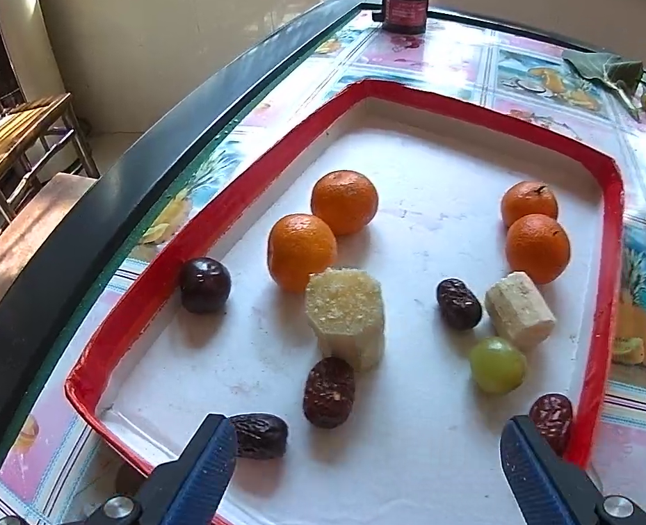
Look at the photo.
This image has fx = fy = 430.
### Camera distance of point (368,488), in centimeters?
14.3 cm

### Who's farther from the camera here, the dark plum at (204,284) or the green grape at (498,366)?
the dark plum

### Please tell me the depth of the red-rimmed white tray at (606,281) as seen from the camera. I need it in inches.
7.0 in

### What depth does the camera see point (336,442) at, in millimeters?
156 mm

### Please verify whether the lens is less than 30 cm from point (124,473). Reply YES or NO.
YES

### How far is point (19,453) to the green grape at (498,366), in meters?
0.224 m

